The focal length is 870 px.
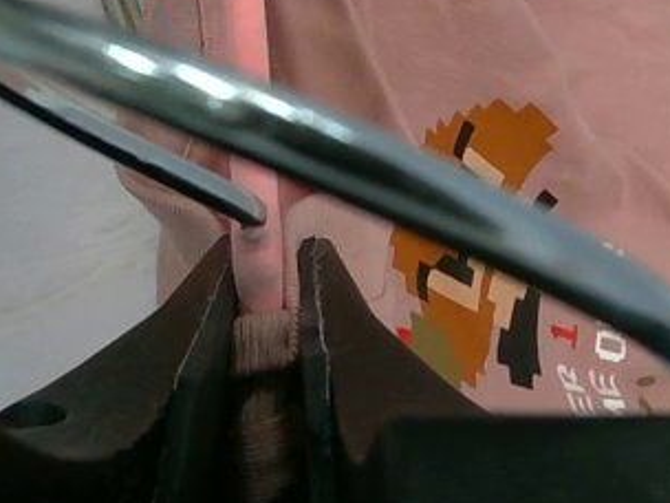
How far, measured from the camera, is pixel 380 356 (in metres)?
0.092

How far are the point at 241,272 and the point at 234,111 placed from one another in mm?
22

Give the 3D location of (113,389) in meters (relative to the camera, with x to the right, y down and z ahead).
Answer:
(-0.021, 0.013, 0.082)

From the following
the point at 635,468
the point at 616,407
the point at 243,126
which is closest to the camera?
the point at 635,468

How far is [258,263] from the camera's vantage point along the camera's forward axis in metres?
0.121

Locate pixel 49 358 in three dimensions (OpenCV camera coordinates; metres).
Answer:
(-0.132, 0.049, 0.402)

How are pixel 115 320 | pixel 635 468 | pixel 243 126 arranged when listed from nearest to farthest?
pixel 635 468
pixel 243 126
pixel 115 320

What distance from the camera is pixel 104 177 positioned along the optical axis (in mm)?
412

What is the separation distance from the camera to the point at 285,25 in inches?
7.17

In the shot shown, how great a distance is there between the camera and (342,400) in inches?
3.14

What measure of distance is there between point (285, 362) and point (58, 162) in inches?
13.14

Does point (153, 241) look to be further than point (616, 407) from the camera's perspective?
Yes

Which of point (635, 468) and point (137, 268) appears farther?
point (137, 268)

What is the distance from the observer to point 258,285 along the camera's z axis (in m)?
0.120

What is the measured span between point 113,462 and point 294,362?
56 millimetres

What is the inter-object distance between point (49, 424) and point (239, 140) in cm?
5.8

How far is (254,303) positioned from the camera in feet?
0.396

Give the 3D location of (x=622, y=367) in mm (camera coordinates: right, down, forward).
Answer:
(122, 49, 377)

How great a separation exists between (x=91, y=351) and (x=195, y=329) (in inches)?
12.55

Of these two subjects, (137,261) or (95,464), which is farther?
(137,261)

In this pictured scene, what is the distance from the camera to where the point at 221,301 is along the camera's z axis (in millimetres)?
112

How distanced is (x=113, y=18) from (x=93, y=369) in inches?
14.68

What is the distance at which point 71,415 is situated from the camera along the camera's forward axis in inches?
2.87
